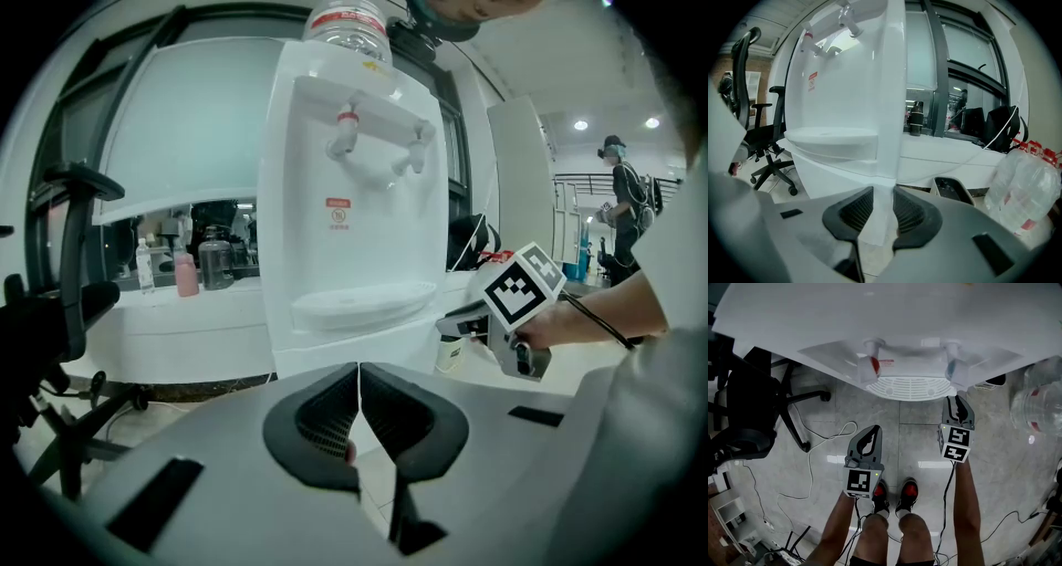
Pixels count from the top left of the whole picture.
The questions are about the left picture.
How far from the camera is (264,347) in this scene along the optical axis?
1.572ft

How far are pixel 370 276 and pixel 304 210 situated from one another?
0.13m

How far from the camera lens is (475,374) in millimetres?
545

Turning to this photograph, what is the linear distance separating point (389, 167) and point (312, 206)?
14.1 cm

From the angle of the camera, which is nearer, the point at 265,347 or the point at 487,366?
the point at 265,347

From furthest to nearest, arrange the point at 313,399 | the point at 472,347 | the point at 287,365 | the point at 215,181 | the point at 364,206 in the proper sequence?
1. the point at 472,347
2. the point at 215,181
3. the point at 364,206
4. the point at 287,365
5. the point at 313,399

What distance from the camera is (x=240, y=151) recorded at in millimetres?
568

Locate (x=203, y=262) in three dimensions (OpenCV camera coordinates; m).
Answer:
(-0.534, -0.072, 0.465)

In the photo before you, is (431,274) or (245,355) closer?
(431,274)

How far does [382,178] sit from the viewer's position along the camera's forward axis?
22.7 cm

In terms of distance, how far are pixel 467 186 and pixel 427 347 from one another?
60.95 inches

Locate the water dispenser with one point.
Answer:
(348, 222)

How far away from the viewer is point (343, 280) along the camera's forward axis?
231mm

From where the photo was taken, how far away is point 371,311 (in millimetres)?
190

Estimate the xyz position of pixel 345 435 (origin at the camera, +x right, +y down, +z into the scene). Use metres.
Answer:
(-0.007, 0.101, 0.086)

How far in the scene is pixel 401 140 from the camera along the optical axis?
22.0 centimetres

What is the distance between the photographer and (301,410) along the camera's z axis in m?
0.06

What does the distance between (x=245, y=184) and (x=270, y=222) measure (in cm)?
73.9
